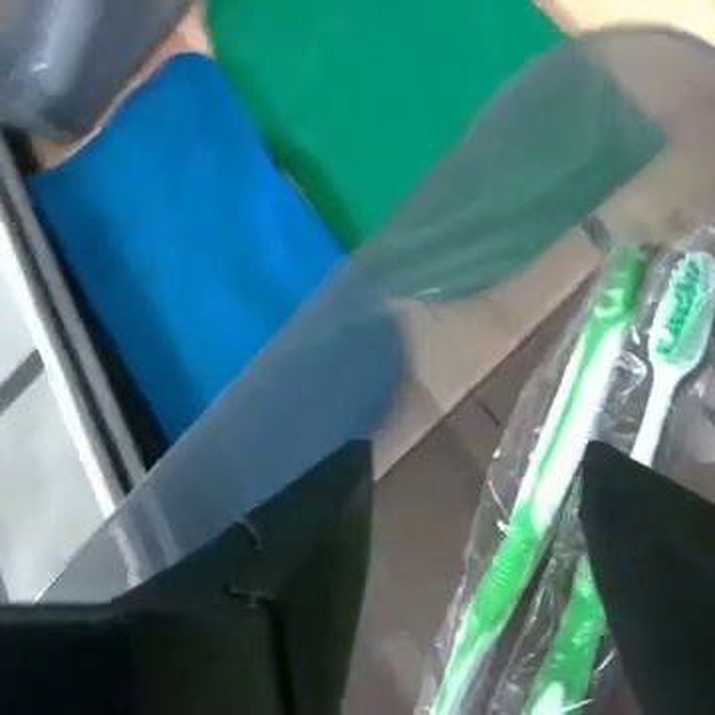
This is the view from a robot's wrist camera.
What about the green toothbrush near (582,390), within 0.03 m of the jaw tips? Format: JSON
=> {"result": false}
